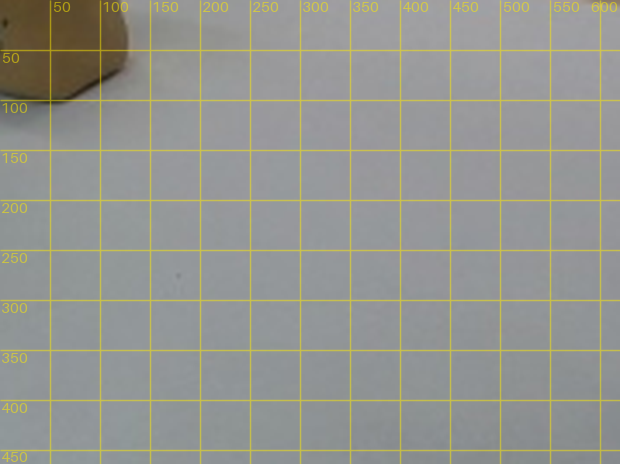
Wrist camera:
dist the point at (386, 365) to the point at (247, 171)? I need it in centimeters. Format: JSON {"value_cm": 11.0}
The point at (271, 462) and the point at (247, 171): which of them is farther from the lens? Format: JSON {"value": "point at (247, 171)"}
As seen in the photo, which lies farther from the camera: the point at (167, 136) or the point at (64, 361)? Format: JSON {"value": "point at (167, 136)"}
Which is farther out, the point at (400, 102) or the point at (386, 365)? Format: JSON {"value": "point at (400, 102)"}
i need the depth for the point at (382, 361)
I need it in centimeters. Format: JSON {"value_cm": 20.0}
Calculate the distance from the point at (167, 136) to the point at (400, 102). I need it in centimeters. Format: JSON {"value_cm": 10.0}
